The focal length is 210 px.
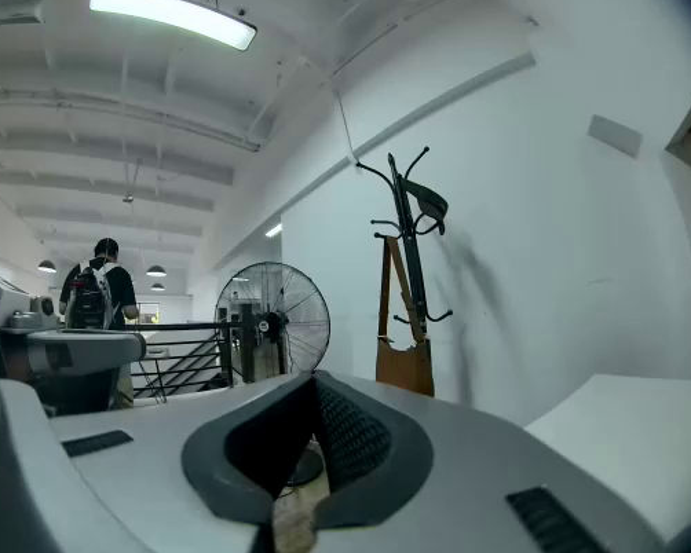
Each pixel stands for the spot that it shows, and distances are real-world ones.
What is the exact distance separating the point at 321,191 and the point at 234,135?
6.291 ft

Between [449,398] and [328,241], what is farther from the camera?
[328,241]

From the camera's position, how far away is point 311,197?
1.729m

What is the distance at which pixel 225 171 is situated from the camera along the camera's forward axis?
3266mm

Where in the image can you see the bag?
(404, 361)

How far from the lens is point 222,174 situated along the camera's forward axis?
324.1 cm

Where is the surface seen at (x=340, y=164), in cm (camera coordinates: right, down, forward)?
(-1.8, -84.4, 145.2)

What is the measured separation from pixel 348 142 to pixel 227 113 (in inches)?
76.82

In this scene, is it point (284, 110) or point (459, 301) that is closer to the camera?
point (459, 301)

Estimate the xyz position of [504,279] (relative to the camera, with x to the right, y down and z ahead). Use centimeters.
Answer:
(67.1, 1.8, 79.1)

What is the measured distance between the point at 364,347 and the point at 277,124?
2.842 m

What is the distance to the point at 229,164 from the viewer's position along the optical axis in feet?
10.290

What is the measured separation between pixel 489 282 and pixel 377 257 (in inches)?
23.88

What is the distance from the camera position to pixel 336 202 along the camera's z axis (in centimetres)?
151.1

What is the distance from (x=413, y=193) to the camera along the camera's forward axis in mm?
769

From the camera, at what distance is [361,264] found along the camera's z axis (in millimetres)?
1319

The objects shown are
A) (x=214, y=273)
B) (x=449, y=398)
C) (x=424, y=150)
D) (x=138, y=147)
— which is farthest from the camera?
(x=214, y=273)

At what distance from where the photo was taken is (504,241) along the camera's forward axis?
79.5 centimetres
